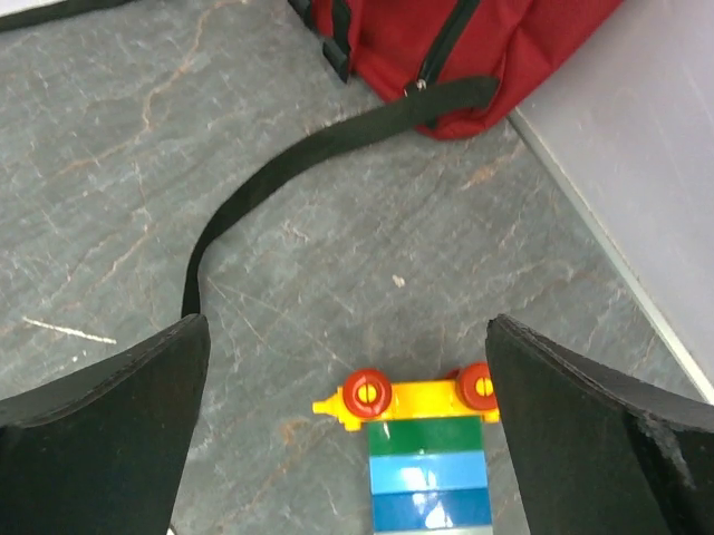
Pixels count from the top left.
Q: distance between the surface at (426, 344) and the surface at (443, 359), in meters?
0.015 metres
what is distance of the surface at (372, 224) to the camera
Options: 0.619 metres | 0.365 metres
0.365 metres
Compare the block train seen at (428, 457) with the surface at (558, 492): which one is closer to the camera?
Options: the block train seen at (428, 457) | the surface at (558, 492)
the surface at (558, 492)
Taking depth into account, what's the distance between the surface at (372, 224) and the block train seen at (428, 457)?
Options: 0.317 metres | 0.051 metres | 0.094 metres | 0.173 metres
0.173 metres
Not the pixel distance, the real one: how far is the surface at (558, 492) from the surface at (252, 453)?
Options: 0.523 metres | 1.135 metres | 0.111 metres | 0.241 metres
0.241 metres
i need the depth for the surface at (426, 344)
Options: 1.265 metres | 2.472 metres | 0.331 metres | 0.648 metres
0.331 metres
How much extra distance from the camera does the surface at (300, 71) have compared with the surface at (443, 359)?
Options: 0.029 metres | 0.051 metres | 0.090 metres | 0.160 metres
0.090 metres
